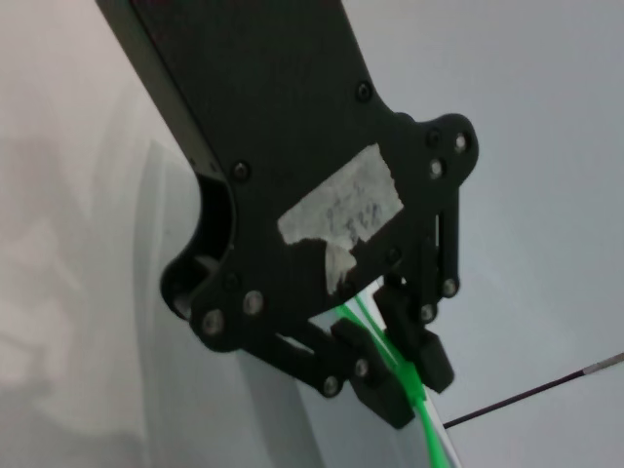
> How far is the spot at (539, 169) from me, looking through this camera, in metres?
0.427m
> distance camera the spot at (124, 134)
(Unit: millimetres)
345mm
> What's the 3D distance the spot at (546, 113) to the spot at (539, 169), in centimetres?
4.0cm
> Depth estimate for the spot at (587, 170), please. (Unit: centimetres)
41.0cm
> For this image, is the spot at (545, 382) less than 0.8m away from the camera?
yes
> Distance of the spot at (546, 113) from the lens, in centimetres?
42.6cm
